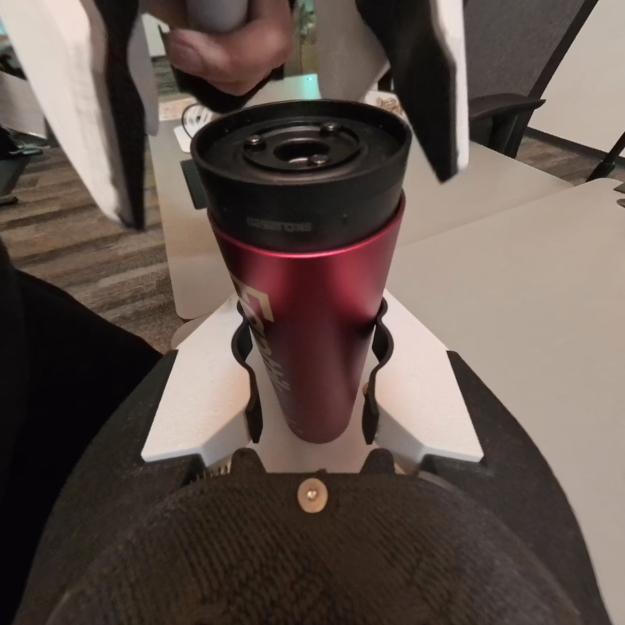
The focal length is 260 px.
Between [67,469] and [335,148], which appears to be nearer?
[335,148]

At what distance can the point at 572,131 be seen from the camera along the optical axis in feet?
7.293

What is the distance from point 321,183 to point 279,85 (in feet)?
4.443

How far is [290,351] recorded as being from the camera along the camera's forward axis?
0.100 meters

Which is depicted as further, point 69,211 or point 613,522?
point 69,211

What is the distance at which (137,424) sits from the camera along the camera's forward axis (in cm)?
6.6

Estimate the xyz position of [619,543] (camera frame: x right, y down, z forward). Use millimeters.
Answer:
(206, 155, 176)

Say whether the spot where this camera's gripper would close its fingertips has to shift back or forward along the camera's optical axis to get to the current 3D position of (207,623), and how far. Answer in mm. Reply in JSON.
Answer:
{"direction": "back", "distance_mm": 115}

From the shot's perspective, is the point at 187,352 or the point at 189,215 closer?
the point at 187,352

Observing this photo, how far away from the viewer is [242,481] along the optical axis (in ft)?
0.169

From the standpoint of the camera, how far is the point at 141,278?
1.413m

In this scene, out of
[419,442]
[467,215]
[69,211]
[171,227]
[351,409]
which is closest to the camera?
[419,442]

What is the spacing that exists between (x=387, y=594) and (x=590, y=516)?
256 millimetres

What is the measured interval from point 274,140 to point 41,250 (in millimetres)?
2261

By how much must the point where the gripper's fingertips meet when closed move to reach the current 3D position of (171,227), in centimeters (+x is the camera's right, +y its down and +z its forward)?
(-25.3, -13.9, 31.8)

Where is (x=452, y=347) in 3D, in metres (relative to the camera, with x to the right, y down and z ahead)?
(0.147, 0.037, 0.275)

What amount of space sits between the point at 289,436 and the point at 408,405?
180mm

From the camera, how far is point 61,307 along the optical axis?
8.61 inches

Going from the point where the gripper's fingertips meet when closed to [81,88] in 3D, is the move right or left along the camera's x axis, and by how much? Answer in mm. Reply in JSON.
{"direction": "left", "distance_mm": 37}

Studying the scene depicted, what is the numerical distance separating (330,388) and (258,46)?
5.88 inches

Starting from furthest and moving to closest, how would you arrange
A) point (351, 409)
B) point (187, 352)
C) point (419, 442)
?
point (351, 409) → point (187, 352) → point (419, 442)

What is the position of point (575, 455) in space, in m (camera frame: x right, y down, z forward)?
(0.209, 0.114, 0.209)

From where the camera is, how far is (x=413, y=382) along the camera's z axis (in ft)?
0.254

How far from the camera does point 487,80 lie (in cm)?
80.8

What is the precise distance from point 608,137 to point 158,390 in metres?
3.363

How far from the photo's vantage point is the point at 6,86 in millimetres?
2300

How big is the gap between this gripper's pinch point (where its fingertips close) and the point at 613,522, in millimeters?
265
